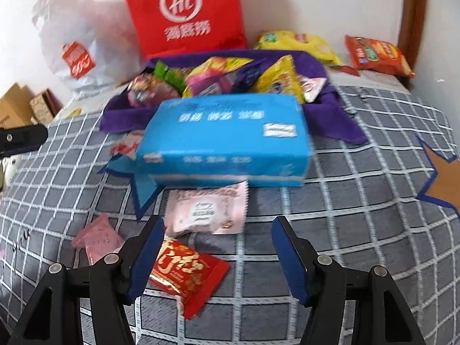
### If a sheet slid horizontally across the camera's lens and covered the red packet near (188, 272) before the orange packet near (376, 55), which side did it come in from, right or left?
Left

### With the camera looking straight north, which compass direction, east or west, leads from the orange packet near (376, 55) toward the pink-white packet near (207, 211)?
West

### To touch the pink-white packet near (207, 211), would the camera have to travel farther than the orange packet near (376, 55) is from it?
No

